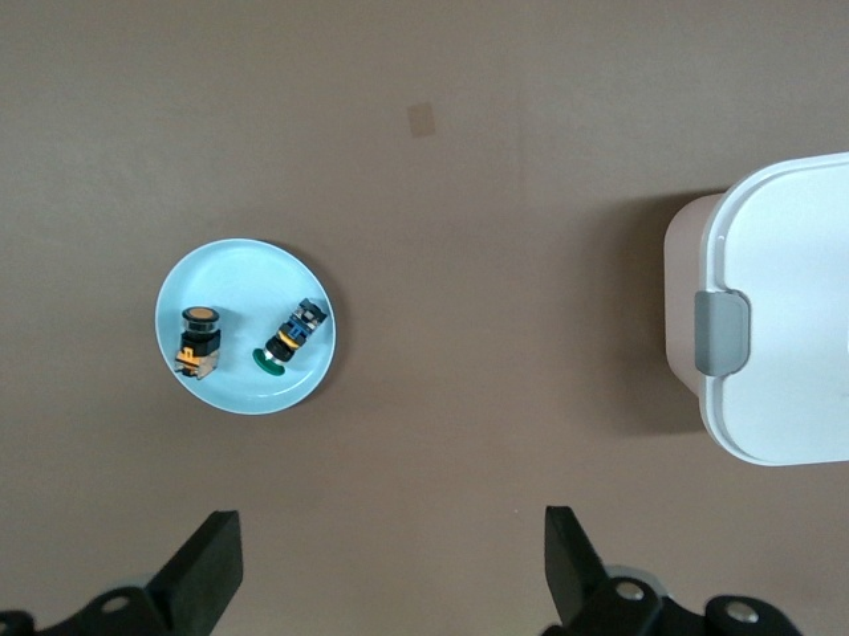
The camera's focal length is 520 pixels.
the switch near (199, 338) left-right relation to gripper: left
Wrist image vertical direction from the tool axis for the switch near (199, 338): up
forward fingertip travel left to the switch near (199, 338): 35 centimetres
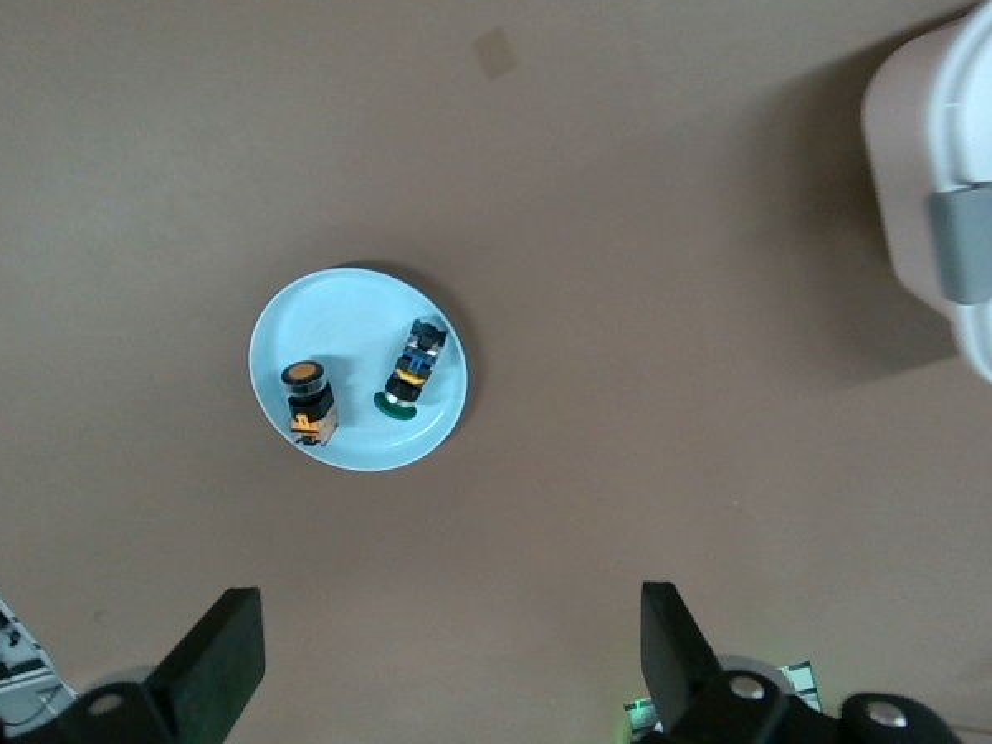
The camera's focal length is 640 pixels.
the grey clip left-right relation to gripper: right
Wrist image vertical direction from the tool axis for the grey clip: up
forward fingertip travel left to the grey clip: 18 centimetres
